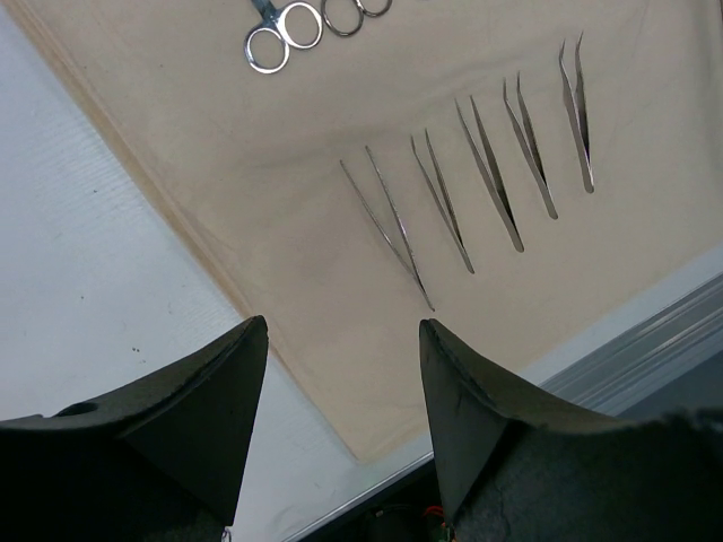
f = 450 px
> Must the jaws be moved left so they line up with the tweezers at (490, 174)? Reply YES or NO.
NO.
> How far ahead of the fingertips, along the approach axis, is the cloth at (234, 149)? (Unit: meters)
Counting only the direction the gripper points, the cloth at (234, 149) is ahead of the jaw tips by 0.168 m.
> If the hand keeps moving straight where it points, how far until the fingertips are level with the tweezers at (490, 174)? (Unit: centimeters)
The approach-axis offset between the TCP and the tweezers at (490, 174) is 19.5 cm.
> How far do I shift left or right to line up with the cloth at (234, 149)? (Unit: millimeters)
Centering the tool tip on the cloth at (234, 149) calls for a sideways translation of 80 mm to the left.
